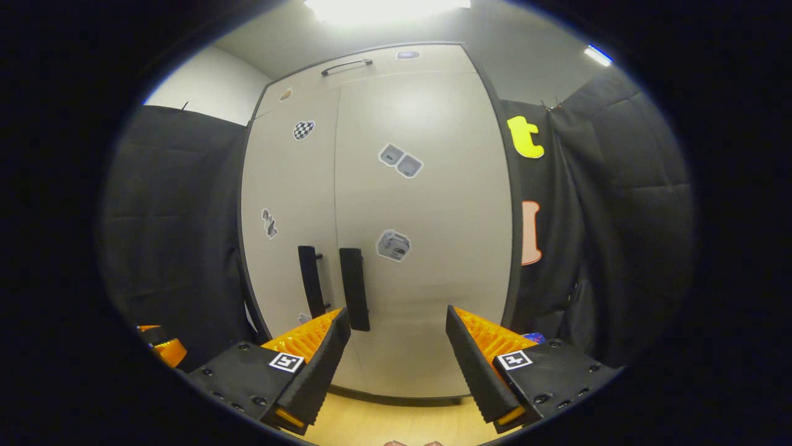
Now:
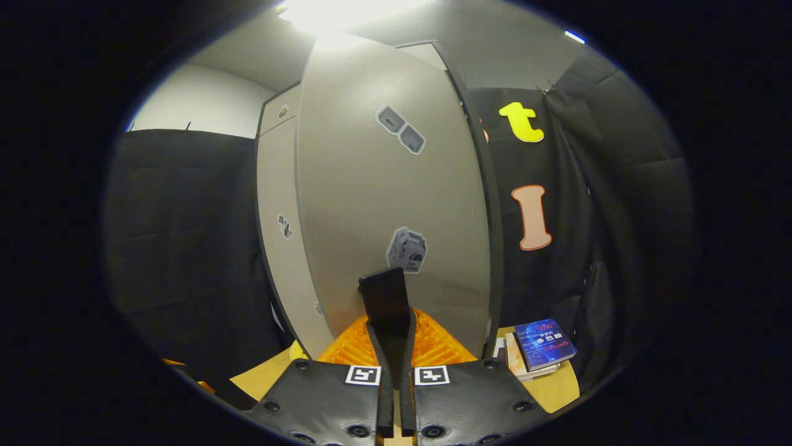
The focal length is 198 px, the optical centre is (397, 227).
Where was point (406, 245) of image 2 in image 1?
[392, 241]
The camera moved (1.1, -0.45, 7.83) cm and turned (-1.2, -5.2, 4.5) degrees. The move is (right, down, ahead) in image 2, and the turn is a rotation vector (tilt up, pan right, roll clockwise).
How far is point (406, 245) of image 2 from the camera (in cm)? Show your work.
In image 1: (392, 241)
Lens distortion: small
Without the rotation = (392, 241) rotated by (1.2, 5.2, -4.5) degrees = (411, 237)
Shift in y = 237 - 245 = -8 px, too small to triangulate
Estimated depth ≈ 13.4 cm
